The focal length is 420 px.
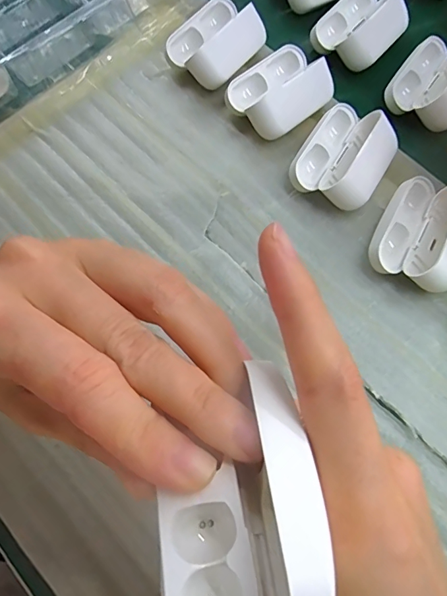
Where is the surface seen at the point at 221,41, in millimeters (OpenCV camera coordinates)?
(-2, -174, 289)

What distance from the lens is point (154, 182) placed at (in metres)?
0.284

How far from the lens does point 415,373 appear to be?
0.786 ft

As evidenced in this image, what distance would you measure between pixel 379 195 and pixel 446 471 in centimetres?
16.9

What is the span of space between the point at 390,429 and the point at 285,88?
21.7cm

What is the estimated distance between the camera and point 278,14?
36.1 centimetres

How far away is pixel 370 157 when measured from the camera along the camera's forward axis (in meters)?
0.260

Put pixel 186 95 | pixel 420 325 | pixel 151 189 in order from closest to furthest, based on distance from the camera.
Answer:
pixel 420 325 → pixel 151 189 → pixel 186 95

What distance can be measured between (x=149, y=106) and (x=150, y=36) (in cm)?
5.5

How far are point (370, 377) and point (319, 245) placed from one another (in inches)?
3.42

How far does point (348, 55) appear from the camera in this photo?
1.004 ft

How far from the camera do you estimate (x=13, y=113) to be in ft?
1.004

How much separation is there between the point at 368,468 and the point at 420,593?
3.3cm

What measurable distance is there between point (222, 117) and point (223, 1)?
0.088 m

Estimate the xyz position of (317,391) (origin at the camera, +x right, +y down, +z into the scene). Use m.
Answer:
(0.022, 0.022, 0.101)

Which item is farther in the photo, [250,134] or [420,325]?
[250,134]

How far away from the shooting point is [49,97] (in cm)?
30.8

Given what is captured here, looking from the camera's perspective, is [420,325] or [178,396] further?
[420,325]

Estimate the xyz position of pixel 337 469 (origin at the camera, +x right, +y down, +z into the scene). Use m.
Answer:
(0.027, 0.041, 0.100)

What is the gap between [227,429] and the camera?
0.107 m

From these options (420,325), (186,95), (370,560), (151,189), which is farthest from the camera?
(186,95)

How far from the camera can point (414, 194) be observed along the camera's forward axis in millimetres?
263

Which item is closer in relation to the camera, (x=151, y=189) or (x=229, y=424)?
(x=229, y=424)
